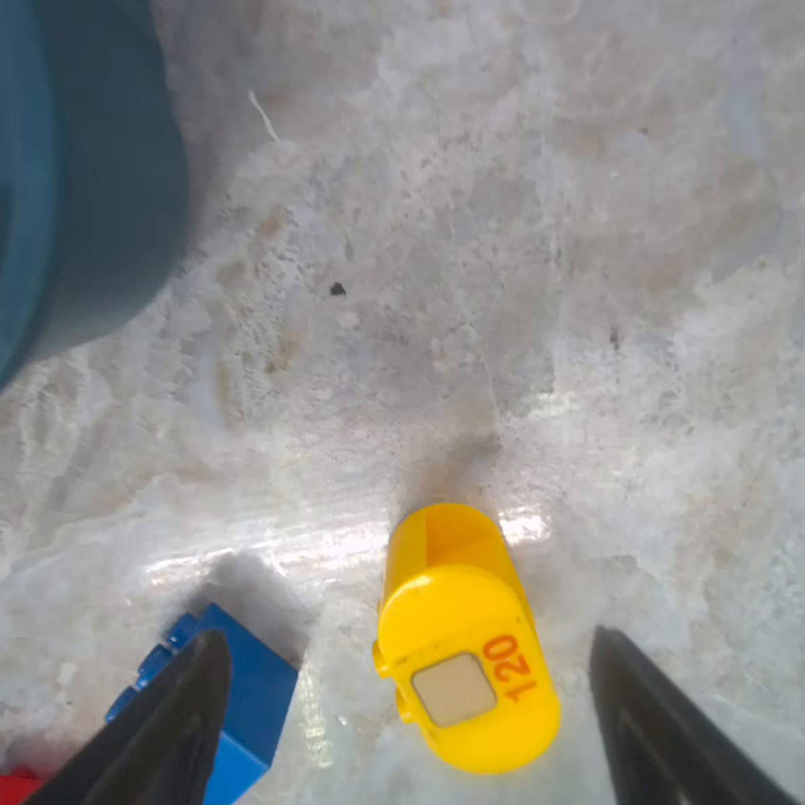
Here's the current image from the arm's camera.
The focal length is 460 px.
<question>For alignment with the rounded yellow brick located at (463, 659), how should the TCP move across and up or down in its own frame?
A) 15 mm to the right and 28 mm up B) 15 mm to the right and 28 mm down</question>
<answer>B</answer>
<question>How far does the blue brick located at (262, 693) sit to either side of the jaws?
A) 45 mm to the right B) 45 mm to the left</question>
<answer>B</answer>
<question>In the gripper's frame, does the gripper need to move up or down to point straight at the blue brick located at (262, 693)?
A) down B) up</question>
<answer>A</answer>
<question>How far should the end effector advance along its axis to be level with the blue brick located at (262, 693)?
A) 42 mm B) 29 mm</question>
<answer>B</answer>
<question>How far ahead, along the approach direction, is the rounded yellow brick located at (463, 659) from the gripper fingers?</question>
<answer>19 mm</answer>
